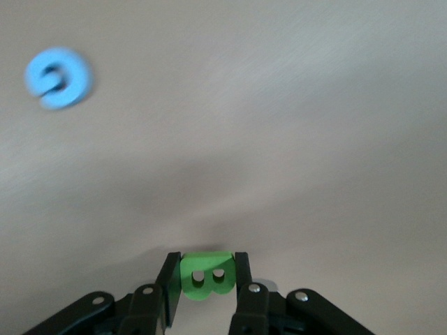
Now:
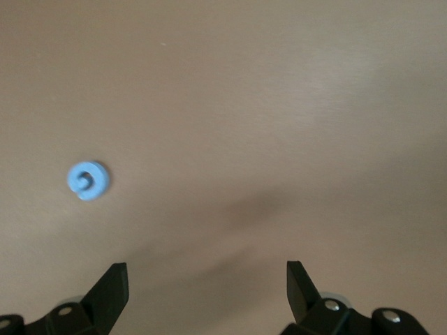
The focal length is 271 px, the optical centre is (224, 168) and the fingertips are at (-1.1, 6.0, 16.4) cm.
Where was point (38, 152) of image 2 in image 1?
out of view
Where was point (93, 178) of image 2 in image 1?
[69, 76]
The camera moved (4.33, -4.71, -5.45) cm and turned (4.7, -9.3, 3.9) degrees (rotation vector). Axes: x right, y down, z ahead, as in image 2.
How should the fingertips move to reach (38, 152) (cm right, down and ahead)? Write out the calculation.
Match in image 1: out of view, so can't triangulate
Depth ~ 23.8 cm
Right of the camera ~ -16.6 cm
Down from the camera ~ -1.4 cm
Offset = (right, down, depth) - fingertips = (-16.6, -1.4, 23.8) - (-1.1, 6.0, 16.4) = (-15.5, -7.4, 7.4) cm
Between the fingers? no
